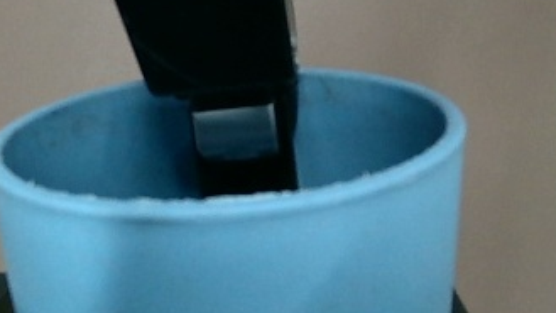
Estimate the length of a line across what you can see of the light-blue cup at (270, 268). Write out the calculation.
True span ≈ 7.5 cm
Opposite edges: (7, 268), (453, 268)
Span in the image = 453 − 7 = 446 px
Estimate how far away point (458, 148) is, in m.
0.11
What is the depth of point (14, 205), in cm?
9.9
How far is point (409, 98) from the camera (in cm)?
14.2
